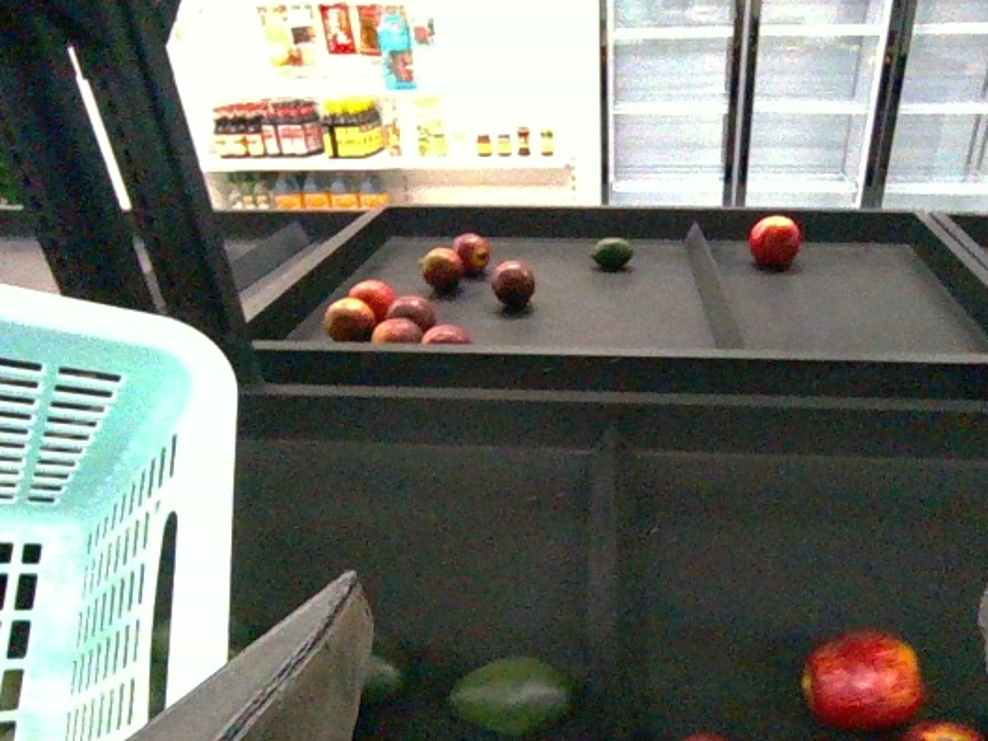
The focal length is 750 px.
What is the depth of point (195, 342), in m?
0.372
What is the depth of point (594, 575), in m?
0.708
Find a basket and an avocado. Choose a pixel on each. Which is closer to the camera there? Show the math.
Basket: at (118, 398), depth ~ 38.2 cm
Avocado: at (512, 697), depth ~ 57.1 cm
Comparison: 38.2 < 57.1
Closer to the camera: basket
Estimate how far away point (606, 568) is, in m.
0.708
